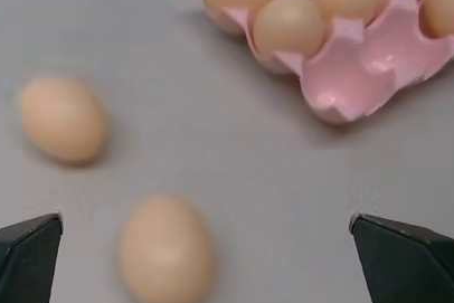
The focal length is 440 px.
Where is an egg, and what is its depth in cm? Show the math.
Pixel: (167, 251)
Edge pixels: (119, 255), (216, 255)
Size in pixels = 216 - 119 = 97 px
Physical size ~ 3.9 cm
Distance from the camera = focal length * physical size / size in pixels = 440 * 3.9 / 97 = 17.7 cm
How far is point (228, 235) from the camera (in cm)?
20.3
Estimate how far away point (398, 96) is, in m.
0.259
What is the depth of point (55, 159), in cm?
22.2
